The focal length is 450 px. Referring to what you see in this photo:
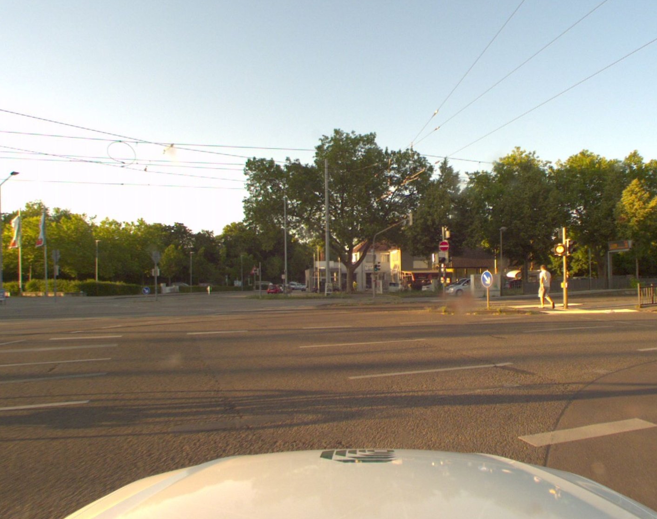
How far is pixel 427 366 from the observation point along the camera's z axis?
21.9ft

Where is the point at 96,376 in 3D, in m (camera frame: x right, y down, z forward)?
(-3.17, 1.58, 6.31)

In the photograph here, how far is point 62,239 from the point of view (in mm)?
69450

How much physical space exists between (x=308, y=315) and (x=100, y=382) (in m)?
8.58

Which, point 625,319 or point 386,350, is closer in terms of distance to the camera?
point 386,350

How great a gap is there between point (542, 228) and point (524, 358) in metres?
38.7

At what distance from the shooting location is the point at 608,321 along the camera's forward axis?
38.0 ft

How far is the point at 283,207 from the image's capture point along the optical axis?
45.4 meters

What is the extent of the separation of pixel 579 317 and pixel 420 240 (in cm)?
2760

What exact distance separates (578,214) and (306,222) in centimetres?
3208

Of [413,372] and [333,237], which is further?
[333,237]

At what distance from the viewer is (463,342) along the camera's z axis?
870 centimetres

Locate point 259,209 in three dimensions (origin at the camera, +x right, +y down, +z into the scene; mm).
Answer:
(-6652, -4791, 44338)

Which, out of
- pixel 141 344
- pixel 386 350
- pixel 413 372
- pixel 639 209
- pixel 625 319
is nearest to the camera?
pixel 413 372

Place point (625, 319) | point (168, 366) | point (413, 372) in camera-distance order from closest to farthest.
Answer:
1. point (413, 372)
2. point (168, 366)
3. point (625, 319)

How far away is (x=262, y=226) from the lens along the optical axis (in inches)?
1845

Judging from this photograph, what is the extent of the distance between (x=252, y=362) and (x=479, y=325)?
6.42 m

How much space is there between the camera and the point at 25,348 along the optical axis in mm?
8706

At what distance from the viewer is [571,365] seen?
6.61 metres

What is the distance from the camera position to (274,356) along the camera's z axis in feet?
25.0

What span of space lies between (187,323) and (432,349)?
279 inches

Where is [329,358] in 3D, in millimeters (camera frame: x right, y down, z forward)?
(34, 1584, 7266)

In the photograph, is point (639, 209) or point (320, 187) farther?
point (320, 187)
